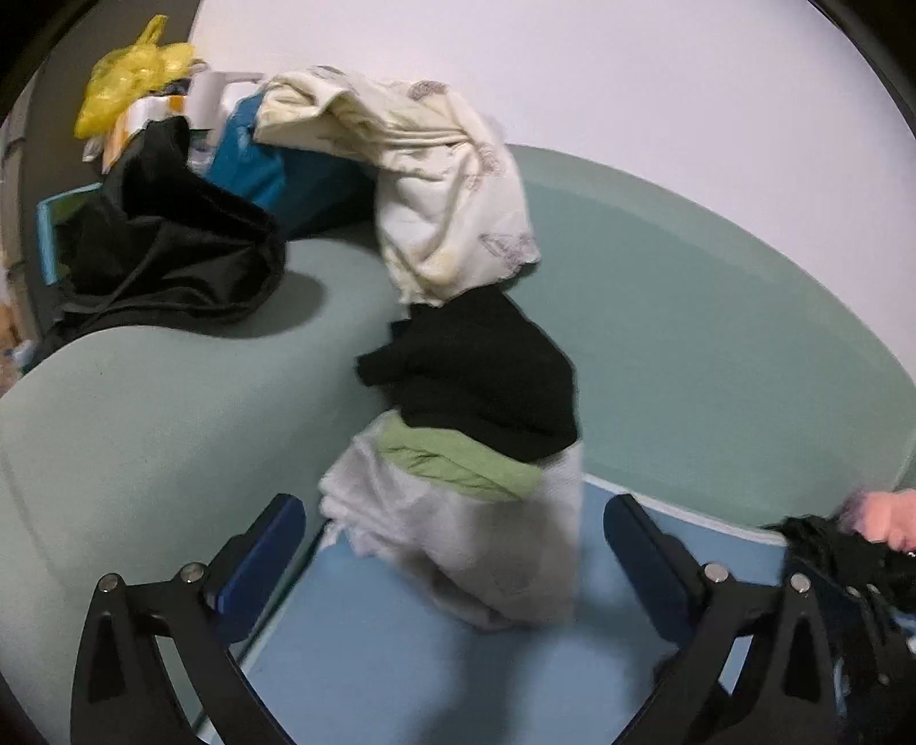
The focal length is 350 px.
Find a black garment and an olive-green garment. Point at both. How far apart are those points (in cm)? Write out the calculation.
Black garment: at (469, 365), depth ≈ 30.1 cm
Olive-green garment: at (443, 456), depth ≈ 30.2 cm
Gap across the image ≈ 8.1 cm
Depth gap = 30.2 - 30.1 = 0.1 cm
Distance = √(gap across the image² + depth gap²) = √(8.1² + 0.1²) = 8.1 cm
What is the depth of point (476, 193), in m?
0.351
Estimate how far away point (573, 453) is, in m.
0.388
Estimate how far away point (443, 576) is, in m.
0.295
